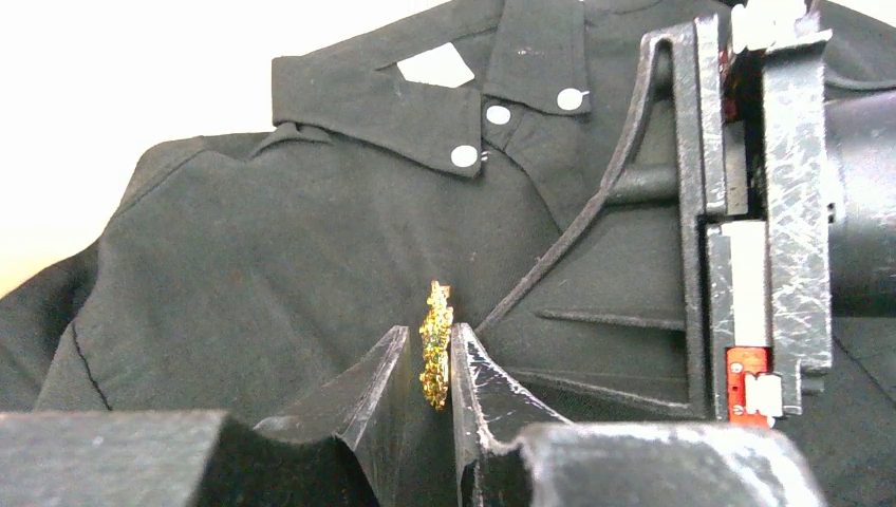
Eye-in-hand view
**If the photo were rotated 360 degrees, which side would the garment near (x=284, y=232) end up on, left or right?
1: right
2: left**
2

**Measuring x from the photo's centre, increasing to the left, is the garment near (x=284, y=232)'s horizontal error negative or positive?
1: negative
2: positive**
2

